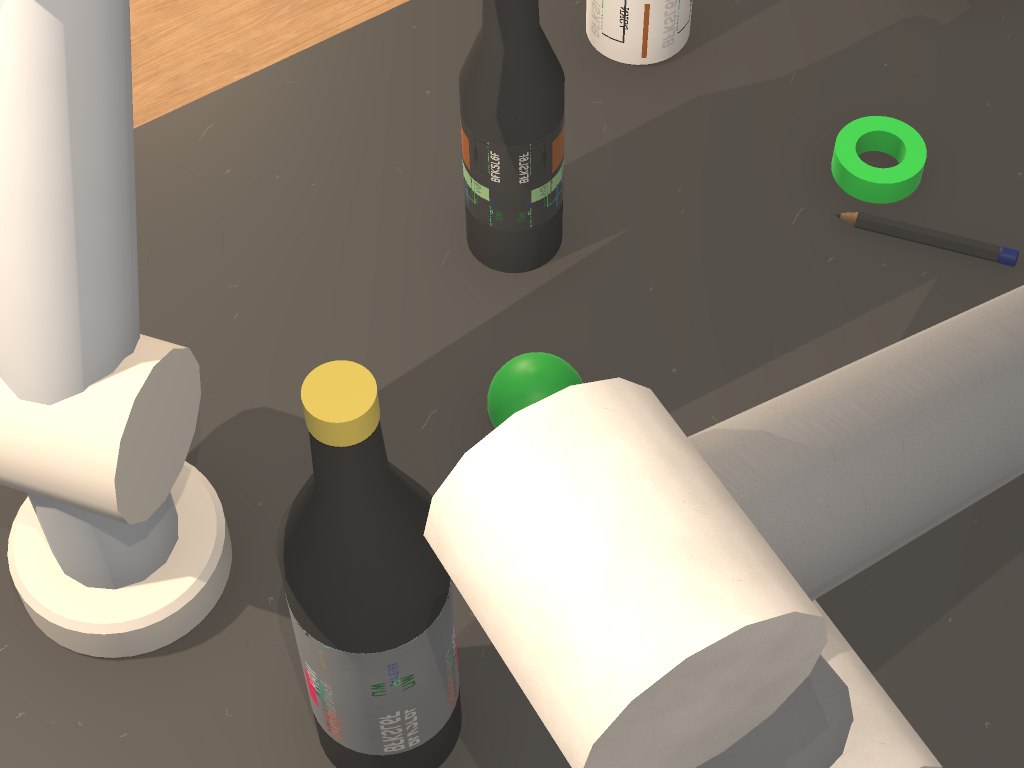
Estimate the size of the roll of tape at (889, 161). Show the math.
True size ≈ 5.6 cm
Opposite edges: (834, 148), (922, 170)
Apparent size = √((922 − 834)² + (170 − 148)²) = 91 px
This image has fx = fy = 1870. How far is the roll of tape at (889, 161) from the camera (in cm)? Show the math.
Distance from the camera = focal length × true size ÷ apparent size = 1870 × 5.6 ÷ 91 = 115.1 cm
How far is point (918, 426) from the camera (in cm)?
72.4
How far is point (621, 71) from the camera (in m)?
1.248
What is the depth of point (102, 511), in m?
0.886
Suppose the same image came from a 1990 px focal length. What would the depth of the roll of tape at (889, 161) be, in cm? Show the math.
Distance from the camera = focal length × true size ÷ apparent size = 1990 × 5.6 ÷ 91 = 122.5 cm
